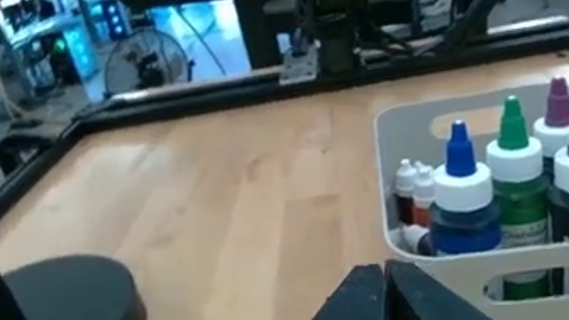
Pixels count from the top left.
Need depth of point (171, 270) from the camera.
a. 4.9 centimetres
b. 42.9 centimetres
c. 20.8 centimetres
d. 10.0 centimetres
b
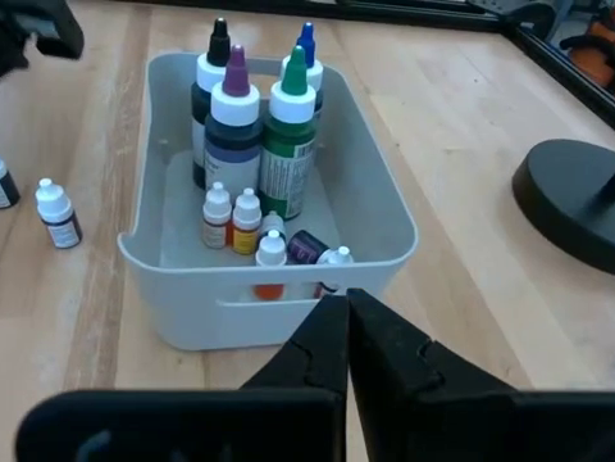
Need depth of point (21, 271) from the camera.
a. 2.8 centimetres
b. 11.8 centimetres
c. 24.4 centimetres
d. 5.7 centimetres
c
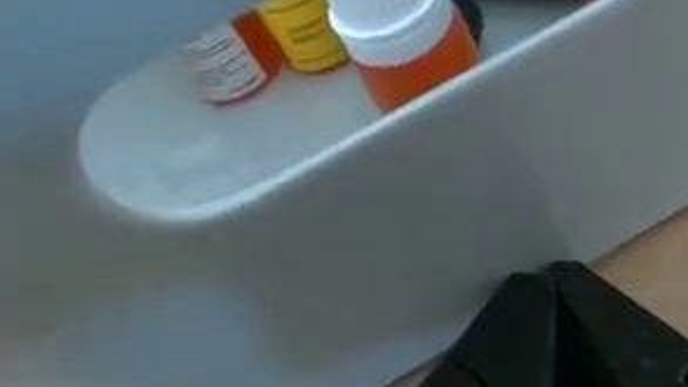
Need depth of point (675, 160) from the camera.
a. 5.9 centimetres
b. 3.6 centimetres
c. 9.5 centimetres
c
